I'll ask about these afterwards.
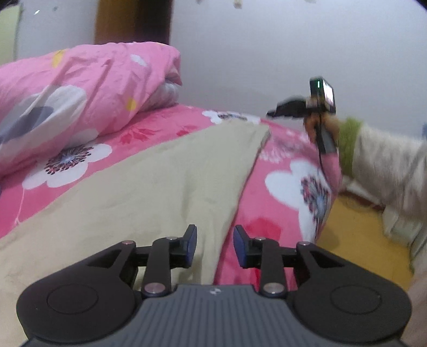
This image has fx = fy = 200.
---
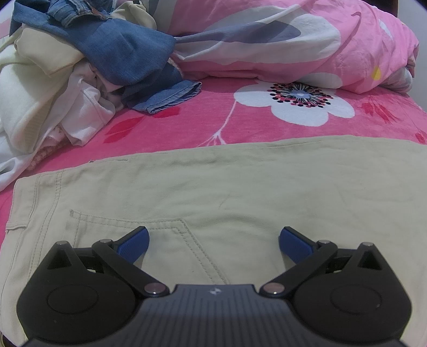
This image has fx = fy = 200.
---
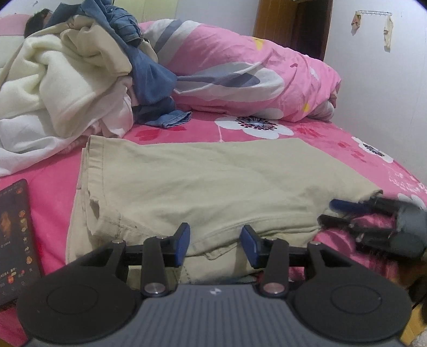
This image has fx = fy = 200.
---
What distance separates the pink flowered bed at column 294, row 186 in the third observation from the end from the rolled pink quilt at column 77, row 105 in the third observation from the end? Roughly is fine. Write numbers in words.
twenty-one inches

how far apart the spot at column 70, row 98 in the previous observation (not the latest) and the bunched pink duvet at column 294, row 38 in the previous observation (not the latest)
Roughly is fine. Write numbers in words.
sixteen inches

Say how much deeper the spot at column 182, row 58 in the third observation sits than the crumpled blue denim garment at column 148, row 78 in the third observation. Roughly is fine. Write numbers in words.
four inches

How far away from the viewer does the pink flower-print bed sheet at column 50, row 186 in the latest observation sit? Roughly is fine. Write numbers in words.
eight inches

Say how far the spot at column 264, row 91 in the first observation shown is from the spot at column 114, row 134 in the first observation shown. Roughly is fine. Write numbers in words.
forty-nine inches

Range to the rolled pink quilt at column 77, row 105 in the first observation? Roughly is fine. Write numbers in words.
sixteen inches

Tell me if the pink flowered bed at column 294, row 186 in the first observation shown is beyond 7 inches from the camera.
yes

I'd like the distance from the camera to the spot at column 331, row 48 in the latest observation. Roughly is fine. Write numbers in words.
sixty-six inches

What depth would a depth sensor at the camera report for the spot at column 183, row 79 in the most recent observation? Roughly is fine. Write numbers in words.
twenty inches

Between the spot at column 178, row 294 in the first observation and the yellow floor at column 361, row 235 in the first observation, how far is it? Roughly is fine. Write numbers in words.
fifty inches

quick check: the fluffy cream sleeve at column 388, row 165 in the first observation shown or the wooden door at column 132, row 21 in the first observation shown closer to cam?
the fluffy cream sleeve

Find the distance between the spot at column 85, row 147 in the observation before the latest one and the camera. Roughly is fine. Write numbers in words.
eleven inches

